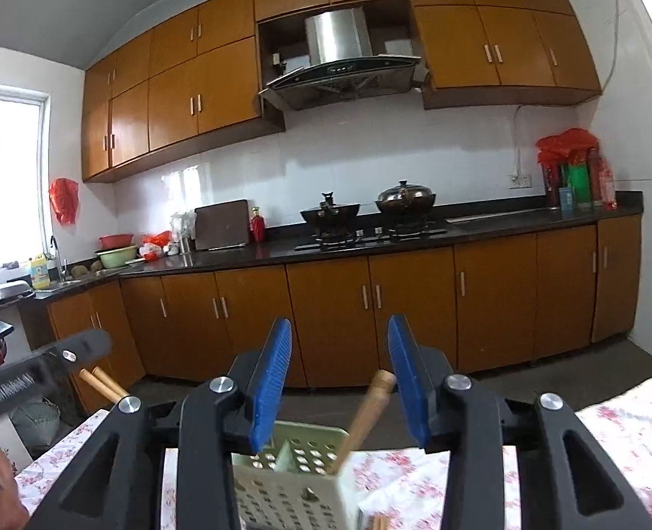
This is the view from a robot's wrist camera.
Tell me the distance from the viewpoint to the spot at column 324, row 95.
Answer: 63.8 inches
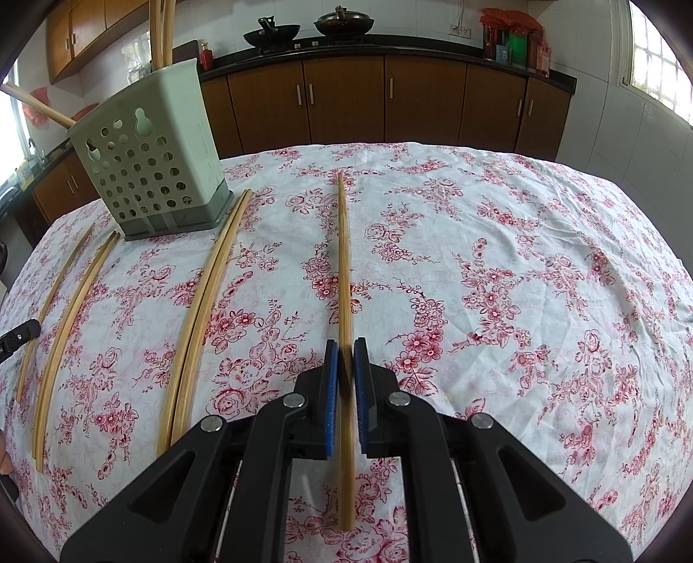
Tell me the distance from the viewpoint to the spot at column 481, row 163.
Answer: 10.7 inches
